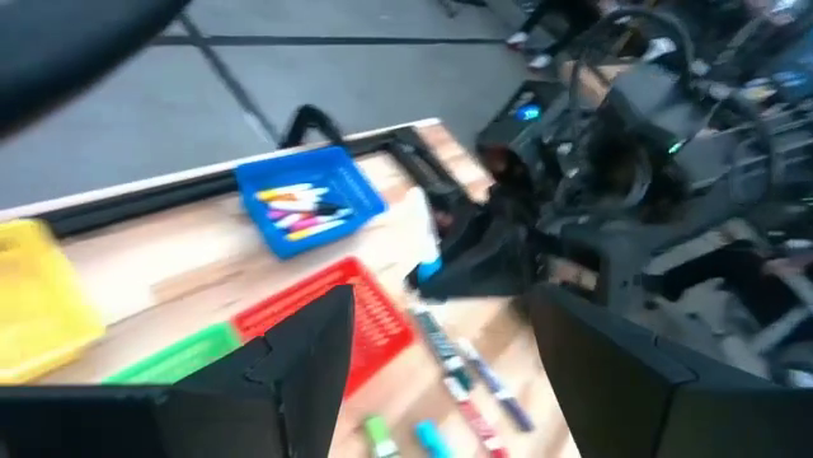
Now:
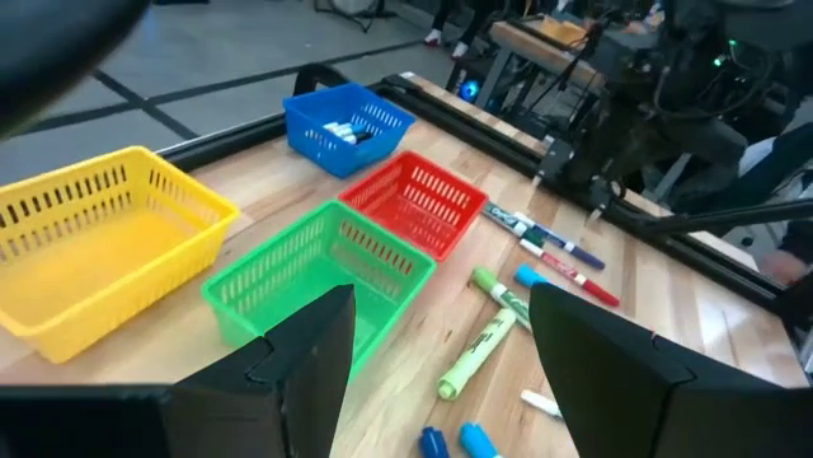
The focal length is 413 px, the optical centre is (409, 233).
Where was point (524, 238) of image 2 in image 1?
[452, 376]
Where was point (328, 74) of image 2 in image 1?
[323, 121]
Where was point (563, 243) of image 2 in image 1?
[496, 389]
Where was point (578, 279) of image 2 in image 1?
[490, 443]
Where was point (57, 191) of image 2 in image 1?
out of view
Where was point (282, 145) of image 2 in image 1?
[234, 203]
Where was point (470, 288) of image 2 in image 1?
[357, 434]
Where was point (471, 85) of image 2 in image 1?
[531, 110]
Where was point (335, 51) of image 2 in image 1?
[412, 31]
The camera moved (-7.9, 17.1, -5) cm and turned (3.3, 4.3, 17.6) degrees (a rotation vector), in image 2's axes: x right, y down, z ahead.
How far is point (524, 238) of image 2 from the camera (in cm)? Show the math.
Same point in image 1: (452, 376)
Lens distortion: small
Without the rotation = (452, 376) rotated by (-3.3, -4.3, -17.6) degrees = (467, 386)
Shift in y = 386 - 238 = 148 px
Pixels from centre = 386 - 233 = 153 px
Depth = (focal length * move down - pixels from centre * move ahead) / shift = (413 * 17.1 - 153 * (-5)) / 148 = (7062.3 - (-765)) / 148 = 7827.3 / 148 = 52.9 cm
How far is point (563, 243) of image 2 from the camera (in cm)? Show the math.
Same point in image 1: (496, 389)
Lens distortion: small
Without the rotation = (496, 389) rotated by (-3.3, -4.3, -17.6) degrees = (513, 384)
Shift in y = 384 - 243 = 141 px
Pixels from centre = 384 - 233 = 151 px
Depth = (focal length * move down - pixels from centre * move ahead) / shift = (413 * 17.1 - 151 * (-5)) / 141 = (7062.3 - (-755)) / 141 = 7817.3 / 141 = 55.4 cm
